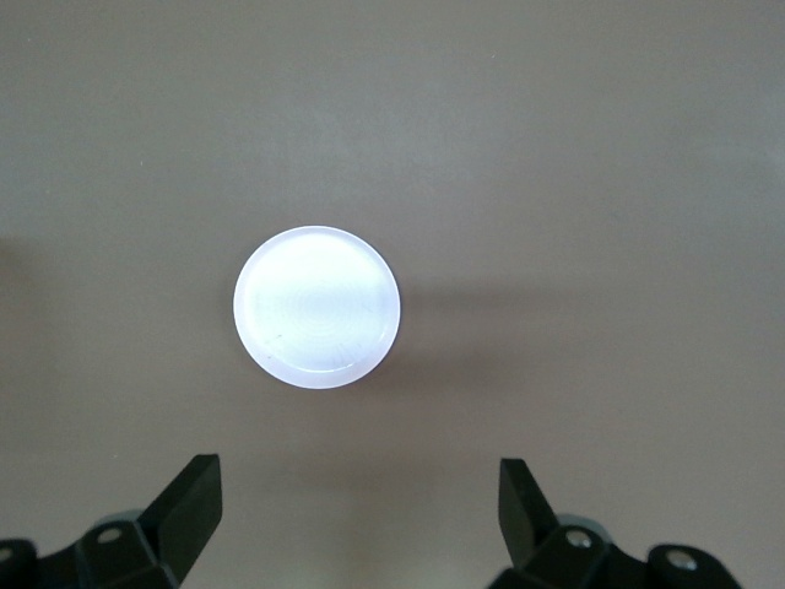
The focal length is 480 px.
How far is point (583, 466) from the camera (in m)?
0.588
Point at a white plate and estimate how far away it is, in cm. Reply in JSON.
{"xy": [317, 301], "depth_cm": 54.5}
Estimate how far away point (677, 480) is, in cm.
59.4
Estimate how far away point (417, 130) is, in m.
0.518
